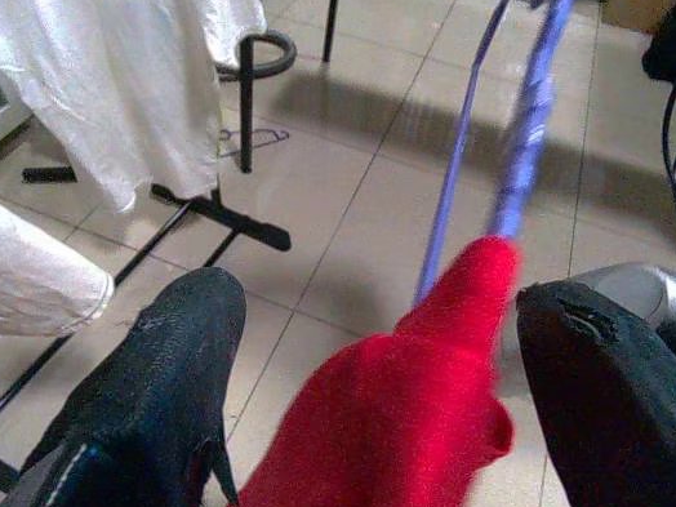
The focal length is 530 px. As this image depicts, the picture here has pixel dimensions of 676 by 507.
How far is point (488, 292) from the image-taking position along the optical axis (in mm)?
104

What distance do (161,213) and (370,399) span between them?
1.220 meters

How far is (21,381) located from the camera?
3.162ft

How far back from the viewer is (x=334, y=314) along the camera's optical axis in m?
1.099

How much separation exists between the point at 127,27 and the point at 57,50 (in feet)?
0.328

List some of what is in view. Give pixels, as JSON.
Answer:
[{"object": "red cloth", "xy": [390, 457]}]

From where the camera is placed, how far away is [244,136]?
48.78 inches

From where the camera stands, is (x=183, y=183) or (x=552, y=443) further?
(x=183, y=183)

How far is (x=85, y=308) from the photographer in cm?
59.5

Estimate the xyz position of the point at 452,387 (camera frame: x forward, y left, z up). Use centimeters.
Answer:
(7.8, -1.7, -2.0)

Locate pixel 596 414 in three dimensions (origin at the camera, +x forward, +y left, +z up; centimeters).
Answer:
(7.3, -3.6, -2.3)

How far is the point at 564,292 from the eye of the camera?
87mm

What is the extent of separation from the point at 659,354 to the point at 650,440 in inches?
0.49

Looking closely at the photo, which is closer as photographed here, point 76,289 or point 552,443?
point 552,443

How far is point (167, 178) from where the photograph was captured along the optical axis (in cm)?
95.7

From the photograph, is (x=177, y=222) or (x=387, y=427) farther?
(x=177, y=222)

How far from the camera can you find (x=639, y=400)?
0.215 feet

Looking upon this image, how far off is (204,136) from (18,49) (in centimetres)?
30.5
